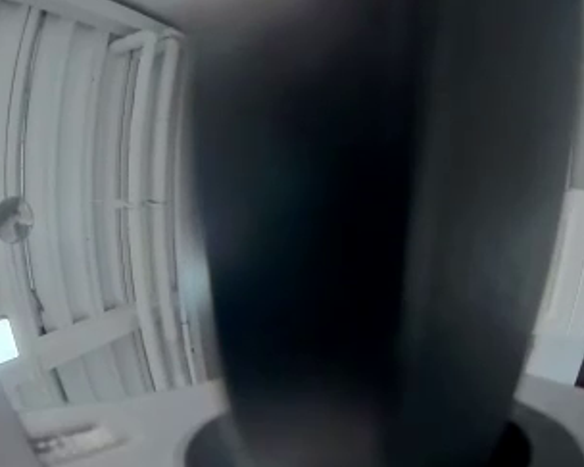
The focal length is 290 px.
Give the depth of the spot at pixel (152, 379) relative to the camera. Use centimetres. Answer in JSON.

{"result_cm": 202.6}

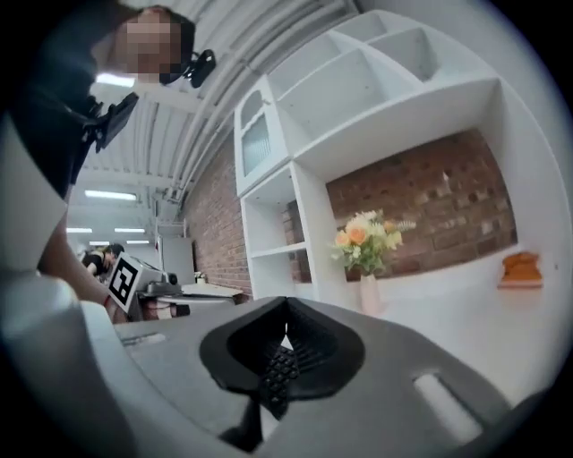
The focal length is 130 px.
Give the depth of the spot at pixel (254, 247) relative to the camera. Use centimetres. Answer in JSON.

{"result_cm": 53.4}

